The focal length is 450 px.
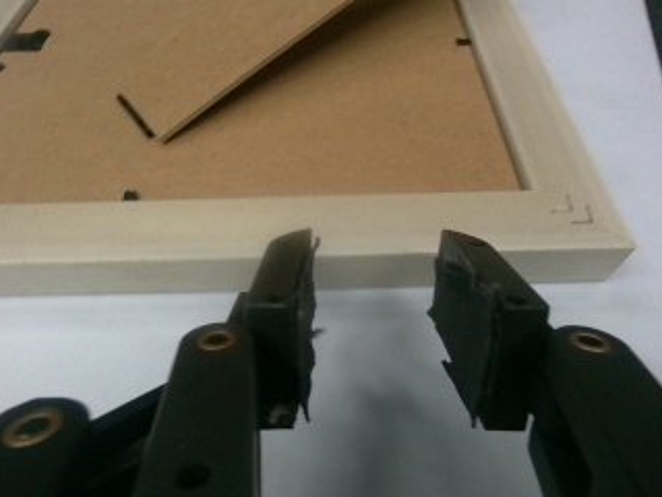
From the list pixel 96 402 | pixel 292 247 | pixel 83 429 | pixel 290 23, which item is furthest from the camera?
pixel 290 23

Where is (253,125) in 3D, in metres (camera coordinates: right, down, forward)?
(-0.029, -0.046, 0.170)

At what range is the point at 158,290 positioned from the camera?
14.0cm

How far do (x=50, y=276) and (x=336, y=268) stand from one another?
8.5 cm

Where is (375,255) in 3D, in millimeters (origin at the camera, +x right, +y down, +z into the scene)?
(13, 2, 128)

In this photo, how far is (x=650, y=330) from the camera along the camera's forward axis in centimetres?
13.3

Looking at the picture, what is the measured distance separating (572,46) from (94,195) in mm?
224

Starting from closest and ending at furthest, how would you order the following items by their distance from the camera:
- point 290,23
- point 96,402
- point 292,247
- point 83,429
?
point 83,429, point 292,247, point 96,402, point 290,23

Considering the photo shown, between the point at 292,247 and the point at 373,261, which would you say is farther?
the point at 373,261

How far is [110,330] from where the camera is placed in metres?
0.135

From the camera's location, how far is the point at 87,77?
7.40 inches

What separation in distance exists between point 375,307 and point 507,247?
0.139 ft

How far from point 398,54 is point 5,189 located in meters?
0.157

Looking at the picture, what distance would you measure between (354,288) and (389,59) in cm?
10.7

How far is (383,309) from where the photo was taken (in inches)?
5.41

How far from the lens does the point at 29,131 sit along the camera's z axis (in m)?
0.170

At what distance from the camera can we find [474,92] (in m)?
0.176

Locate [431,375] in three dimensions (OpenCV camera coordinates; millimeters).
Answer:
(28, 35, 125)

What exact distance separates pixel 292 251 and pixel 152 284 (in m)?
0.067

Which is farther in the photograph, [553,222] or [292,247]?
[553,222]

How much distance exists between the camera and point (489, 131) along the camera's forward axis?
163 millimetres

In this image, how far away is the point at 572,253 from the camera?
12.8cm

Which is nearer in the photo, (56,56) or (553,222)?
(553,222)
